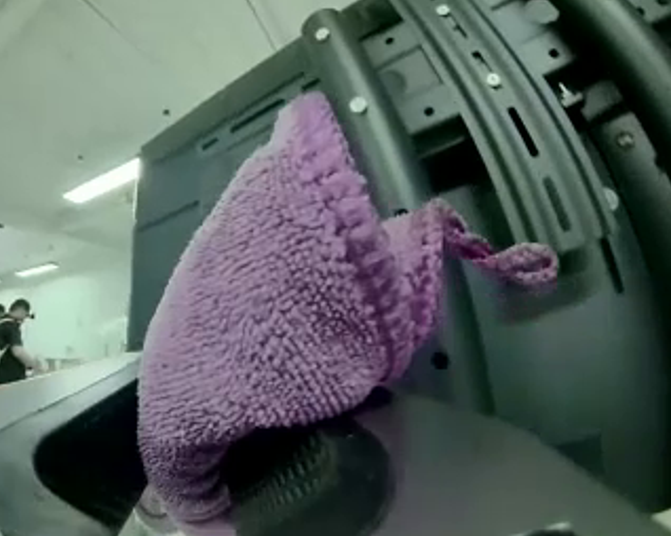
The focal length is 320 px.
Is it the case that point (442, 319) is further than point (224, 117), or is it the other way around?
point (224, 117)

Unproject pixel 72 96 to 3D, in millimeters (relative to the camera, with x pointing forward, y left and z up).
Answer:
(1413, 1684, 1136)

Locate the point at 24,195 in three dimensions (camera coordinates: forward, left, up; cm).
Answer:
(221.2, 320.2, 64.3)

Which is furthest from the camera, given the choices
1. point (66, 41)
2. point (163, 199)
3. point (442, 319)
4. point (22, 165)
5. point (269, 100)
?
point (22, 165)

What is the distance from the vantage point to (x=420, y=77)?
0.279 meters

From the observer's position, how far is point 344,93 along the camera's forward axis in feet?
0.819

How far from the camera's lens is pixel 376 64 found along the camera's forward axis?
0.296 m

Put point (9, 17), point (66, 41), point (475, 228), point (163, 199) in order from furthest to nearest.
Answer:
point (66, 41)
point (9, 17)
point (163, 199)
point (475, 228)

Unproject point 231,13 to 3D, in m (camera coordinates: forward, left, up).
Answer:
(1.373, 0.468, 1.415)

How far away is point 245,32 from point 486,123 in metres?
1.902

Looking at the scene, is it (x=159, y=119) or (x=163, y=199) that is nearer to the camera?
(x=163, y=199)

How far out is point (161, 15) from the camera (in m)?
1.197

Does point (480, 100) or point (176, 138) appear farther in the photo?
point (176, 138)

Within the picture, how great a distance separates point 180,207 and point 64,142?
2.410m

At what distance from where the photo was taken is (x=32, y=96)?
1242 mm

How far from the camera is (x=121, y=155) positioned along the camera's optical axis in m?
2.206

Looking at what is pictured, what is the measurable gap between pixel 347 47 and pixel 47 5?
72.77 inches

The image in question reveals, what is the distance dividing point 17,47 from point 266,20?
155.1 cm

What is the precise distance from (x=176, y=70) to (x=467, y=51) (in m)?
2.034

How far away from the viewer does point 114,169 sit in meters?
1.806

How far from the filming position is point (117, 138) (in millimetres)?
1988

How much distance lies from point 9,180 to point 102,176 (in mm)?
1398

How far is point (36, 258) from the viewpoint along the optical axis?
3.589 m
